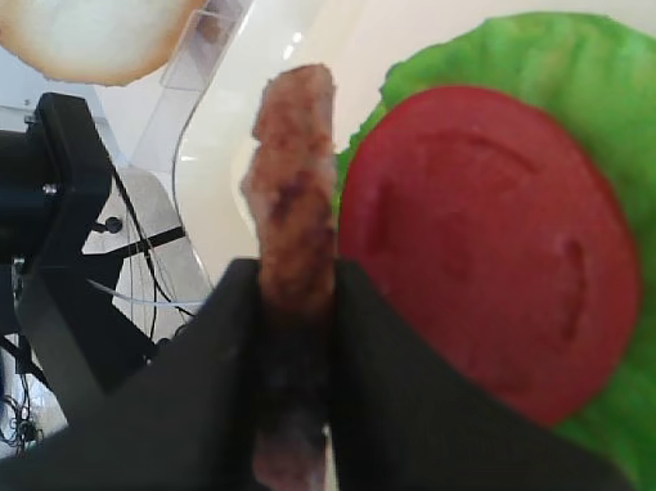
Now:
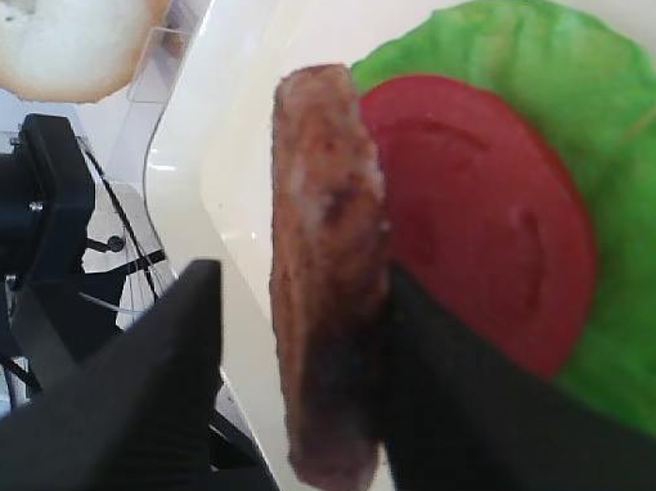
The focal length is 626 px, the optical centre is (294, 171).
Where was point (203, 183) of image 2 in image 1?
[236, 178]
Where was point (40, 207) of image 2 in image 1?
[54, 190]
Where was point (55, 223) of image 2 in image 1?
[69, 207]
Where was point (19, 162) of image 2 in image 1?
[34, 142]
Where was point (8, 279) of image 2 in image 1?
[16, 262]
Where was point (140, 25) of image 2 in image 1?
[177, 6]
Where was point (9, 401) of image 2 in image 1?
out of view
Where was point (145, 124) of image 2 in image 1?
[178, 111]
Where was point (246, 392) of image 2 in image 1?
hidden
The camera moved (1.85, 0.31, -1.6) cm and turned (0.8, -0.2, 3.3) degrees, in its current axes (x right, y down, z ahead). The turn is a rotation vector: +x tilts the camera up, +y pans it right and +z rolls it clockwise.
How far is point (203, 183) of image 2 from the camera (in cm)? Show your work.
In image 1: (236, 178)
Lens distortion: small
Without the rotation = (236, 178) rotated by (-0.8, 0.2, -3.3) degrees = (239, 190)
Shift in x = 239 - 203 = 36 px
Pixels from centre = 239 - 294 = -55 px
Depth = (focal length * move right - pixels from centre * move ahead) / shift = (626 * 1.85 - (-55) * (-1.6)) / 36 = (1158.1 - 88) / 36 = 1070.1 / 36 = 29.7 cm
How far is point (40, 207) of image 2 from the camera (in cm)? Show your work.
In image 1: (54, 190)
Lens distortion: small
Without the rotation = (54, 190) rotated by (-0.8, 0.2, -3.3) degrees = (58, 212)
Shift in x = 58 - 40 = 18 px
Pixels from centre = 58 - 294 = -236 px
Depth = (focal length * move right - pixels from centre * move ahead) / shift = (626 * 1.85 - (-236) * (-1.6)) / 18 = (1158.1 - 377.6) / 18 = 780.5 / 18 = 43.4 cm
